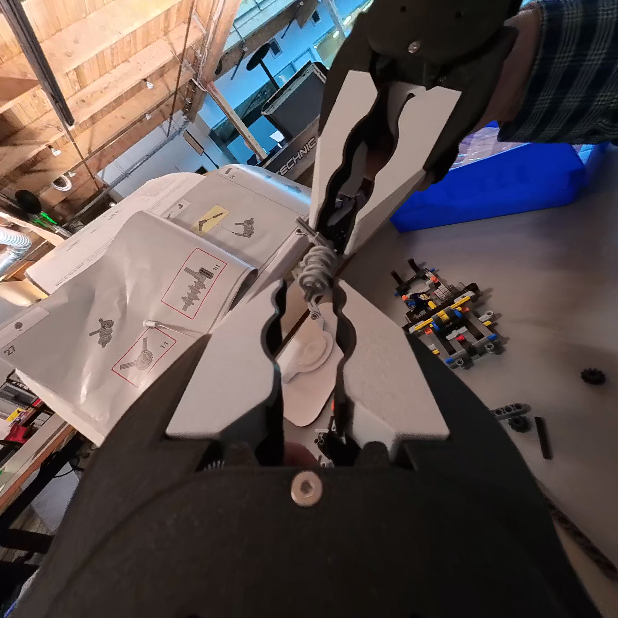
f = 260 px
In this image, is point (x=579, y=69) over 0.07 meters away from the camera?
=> yep
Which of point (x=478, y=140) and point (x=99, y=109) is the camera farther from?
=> point (x=99, y=109)
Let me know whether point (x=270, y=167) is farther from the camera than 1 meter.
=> nope
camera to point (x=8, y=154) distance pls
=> Approximately 3.812 meters.
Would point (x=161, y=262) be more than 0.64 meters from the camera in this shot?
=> nope
